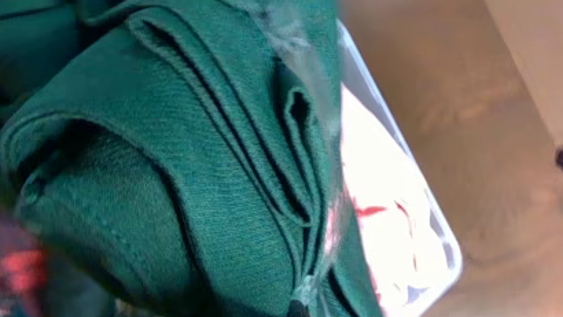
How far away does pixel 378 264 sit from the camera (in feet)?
1.174

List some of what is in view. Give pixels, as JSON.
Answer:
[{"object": "green garment", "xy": [170, 139]}]

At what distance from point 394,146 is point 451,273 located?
12.6cm

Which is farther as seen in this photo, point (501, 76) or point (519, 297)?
point (501, 76)

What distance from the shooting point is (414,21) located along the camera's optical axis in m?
0.792

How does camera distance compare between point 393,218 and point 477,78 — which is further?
point 477,78

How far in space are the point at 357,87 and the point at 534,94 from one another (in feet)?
2.137

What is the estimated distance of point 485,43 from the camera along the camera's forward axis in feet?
2.977

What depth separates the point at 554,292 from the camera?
74.2 cm

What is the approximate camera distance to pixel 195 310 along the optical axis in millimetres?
80

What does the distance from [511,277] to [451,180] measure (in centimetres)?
17.2

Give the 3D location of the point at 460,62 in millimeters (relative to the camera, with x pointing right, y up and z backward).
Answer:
(319, 172, -831)

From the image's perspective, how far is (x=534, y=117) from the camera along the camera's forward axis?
0.910 m

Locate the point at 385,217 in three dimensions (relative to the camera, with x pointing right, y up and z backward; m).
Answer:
(0.084, -0.048, -0.372)

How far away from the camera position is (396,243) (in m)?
0.369

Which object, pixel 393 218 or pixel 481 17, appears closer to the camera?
pixel 393 218

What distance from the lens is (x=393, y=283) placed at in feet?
1.214

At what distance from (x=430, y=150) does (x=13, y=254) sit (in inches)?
22.62
